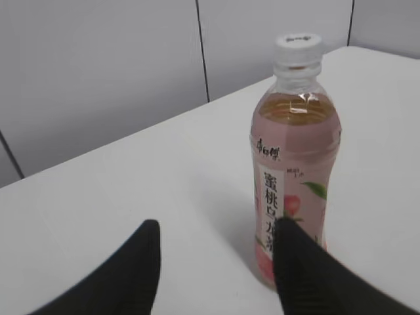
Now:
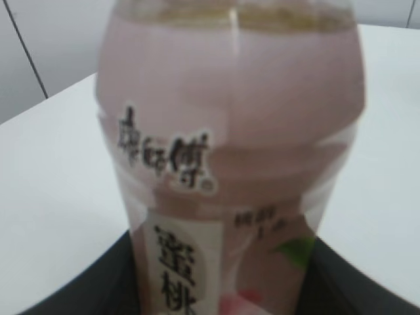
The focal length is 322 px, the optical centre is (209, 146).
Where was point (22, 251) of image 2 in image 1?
[185, 187]
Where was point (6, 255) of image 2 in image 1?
[176, 187]
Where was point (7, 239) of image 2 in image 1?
[177, 179]
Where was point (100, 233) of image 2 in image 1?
[227, 190]
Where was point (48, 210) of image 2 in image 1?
[200, 170]
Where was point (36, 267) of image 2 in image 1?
[191, 197]
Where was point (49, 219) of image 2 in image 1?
[200, 175]
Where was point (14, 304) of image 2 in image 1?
[178, 210]
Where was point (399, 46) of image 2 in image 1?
out of view
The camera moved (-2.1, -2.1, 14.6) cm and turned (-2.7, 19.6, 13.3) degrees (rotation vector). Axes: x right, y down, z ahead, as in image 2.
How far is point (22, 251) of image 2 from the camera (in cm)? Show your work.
Match in image 1: (185, 187)
Lens distortion: small
Without the rotation = (185, 187) rotated by (2.7, -19.6, -13.3) degrees = (78, 193)
Disparity in y = 193 - 251 = -58 px
Pixels from centre = 193 - 146 = 47 px
Depth = (focal length × move down - pixels from centre × move ahead) / disparity = (322 × (-2.1) - 47 × 14.6) / (-58) = (-676.2 - 686.2) / (-58) = -1362.4 / (-58) = 23.5 cm
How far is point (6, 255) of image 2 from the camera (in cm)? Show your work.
Match in image 1: (176, 187)
Lens distortion: small
Without the rotation = (176, 187) rotated by (2.7, -19.6, -13.3) degrees = (67, 195)
Disparity in x = 67 - 6 = 61 px
Pixels from centre = 67 - 209 = -142 px
Depth = (focal length × move right - pixels from centre × move ahead) / disparity = (322 × (-2.1) - (-142) × 14.6) / 61 = (-676.2 - (-2073.2)) / 61 = 1397 / 61 = 22.9 cm
